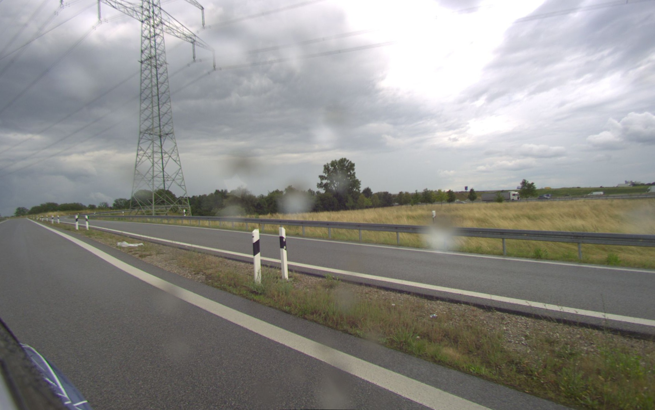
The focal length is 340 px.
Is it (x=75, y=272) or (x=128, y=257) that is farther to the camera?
(x=128, y=257)

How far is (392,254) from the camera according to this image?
34.5 ft

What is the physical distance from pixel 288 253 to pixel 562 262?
7.60m

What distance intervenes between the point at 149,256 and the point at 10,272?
10.8 ft

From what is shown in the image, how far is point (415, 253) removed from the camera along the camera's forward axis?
10.9 meters

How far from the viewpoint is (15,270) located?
8.66 metres

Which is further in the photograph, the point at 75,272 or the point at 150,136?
the point at 150,136

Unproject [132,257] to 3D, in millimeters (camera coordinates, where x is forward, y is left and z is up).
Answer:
(10436, 5821, -1593)

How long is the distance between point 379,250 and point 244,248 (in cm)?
478

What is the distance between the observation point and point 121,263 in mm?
9259

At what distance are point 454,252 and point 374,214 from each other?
104 feet

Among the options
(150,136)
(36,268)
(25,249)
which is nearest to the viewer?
(36,268)

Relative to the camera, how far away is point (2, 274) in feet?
26.8

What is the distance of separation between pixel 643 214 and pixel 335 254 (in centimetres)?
2905

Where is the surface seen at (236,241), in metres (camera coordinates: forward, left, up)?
(14.93, 3.77, -1.60)

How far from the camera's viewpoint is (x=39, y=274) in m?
7.97

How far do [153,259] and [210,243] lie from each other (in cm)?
399

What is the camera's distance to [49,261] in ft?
32.9

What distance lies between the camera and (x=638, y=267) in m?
8.16

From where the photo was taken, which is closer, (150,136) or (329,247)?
(329,247)

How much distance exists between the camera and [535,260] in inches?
365

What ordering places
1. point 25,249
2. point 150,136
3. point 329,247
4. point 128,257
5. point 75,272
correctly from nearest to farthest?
1. point 75,272
2. point 128,257
3. point 329,247
4. point 25,249
5. point 150,136

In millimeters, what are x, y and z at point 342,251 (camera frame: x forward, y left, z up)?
(11222, -656, -1537)
